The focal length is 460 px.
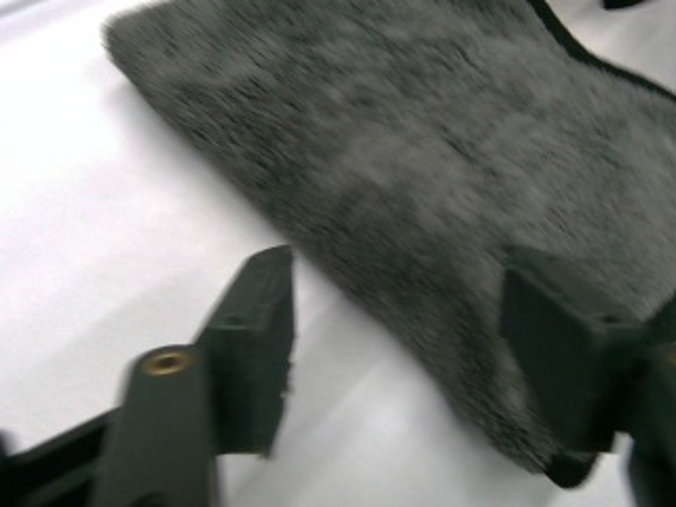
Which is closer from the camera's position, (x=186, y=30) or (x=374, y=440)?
(x=374, y=440)

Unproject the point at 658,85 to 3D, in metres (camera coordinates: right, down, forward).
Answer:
(0.131, -0.069, 0.182)

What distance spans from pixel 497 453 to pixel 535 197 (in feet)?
0.264

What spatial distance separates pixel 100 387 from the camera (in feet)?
0.410

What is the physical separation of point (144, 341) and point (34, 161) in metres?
0.075

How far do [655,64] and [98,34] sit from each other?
0.248 meters

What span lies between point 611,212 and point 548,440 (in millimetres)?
89

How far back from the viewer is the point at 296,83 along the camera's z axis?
15.7 centimetres

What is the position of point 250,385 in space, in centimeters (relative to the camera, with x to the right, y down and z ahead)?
(-1.3, 2.0, 6.8)

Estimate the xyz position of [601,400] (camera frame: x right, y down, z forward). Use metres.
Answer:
(0.041, 0.023, 0.070)

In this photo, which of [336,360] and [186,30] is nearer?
[336,360]

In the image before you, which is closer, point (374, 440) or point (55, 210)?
point (374, 440)

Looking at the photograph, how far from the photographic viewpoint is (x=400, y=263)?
13.5 cm

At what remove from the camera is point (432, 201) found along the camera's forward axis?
0.141 metres

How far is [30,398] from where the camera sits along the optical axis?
0.122 metres

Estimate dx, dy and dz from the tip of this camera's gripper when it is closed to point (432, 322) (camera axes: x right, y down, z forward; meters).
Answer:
(0.014, 0.012, 0.015)

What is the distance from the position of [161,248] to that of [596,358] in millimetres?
123

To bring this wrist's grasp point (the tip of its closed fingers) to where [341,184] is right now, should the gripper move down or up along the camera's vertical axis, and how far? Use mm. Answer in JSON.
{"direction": "up", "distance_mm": 29}

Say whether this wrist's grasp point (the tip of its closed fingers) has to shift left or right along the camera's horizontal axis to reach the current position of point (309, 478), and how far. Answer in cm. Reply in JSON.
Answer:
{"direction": "left", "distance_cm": 2.0}

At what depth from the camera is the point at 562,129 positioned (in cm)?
16.5

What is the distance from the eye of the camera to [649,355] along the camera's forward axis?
0.065m

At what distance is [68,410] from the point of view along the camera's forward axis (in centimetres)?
12.2

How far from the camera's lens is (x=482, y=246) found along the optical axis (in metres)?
0.127

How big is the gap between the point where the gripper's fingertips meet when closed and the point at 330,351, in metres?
0.035

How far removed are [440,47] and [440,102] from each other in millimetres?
25
